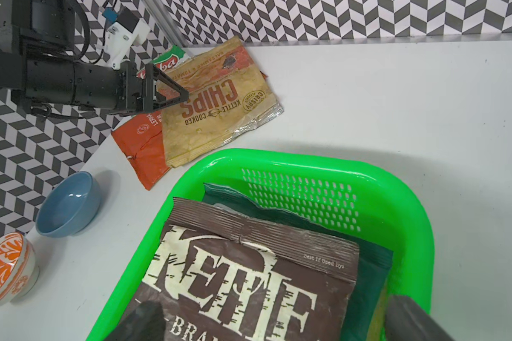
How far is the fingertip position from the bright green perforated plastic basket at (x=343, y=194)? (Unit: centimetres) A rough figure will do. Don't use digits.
twenty centimetres
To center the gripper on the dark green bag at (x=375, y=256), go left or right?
right
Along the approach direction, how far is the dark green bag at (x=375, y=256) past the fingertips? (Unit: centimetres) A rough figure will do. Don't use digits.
twelve centimetres
